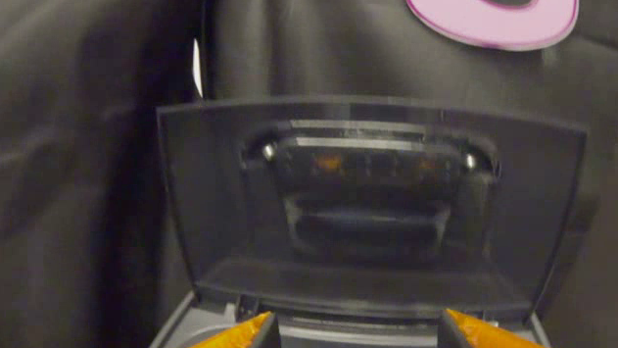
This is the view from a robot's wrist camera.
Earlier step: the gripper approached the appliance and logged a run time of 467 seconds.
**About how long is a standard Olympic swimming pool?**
A standard Olympic swimming pool is 50 metres long.

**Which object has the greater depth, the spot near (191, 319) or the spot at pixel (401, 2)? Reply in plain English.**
The farther one is the spot at pixel (401, 2).

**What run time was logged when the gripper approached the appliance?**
467 seconds

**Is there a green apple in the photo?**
No, there is no green apple in view.

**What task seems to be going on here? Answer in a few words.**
Opening or closing an appliance lid

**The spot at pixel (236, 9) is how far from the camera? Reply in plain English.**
It's 39.8 centimeters away.

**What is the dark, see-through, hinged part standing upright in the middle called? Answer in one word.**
Lid

